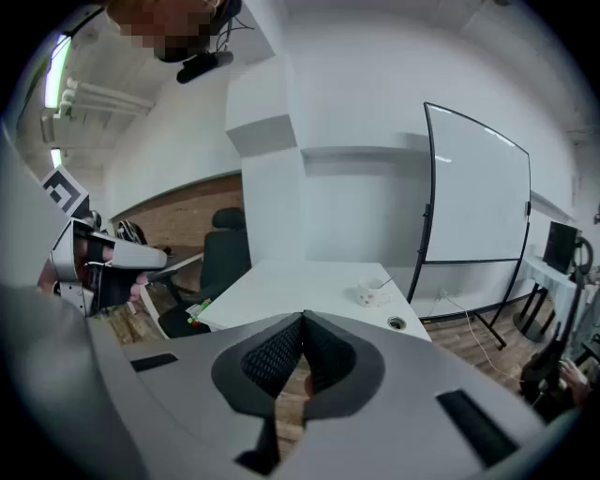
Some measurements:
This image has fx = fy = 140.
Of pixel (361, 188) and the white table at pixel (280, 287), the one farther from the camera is pixel (361, 188).
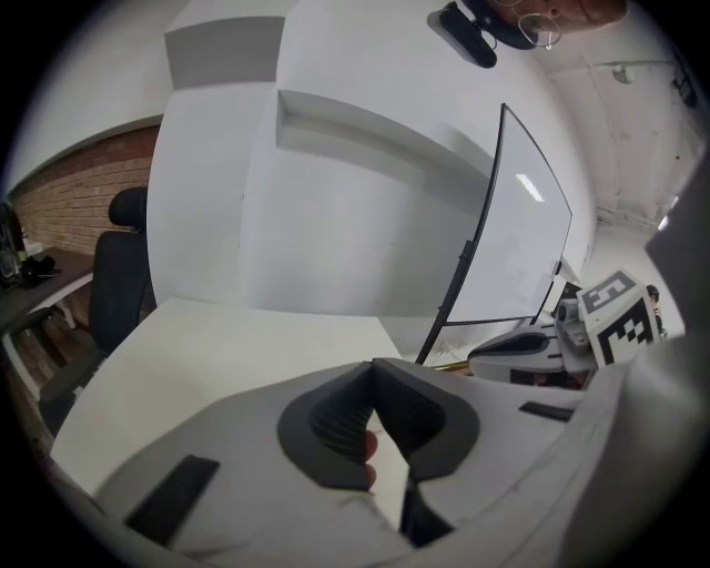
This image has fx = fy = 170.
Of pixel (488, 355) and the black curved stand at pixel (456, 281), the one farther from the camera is the black curved stand at pixel (456, 281).
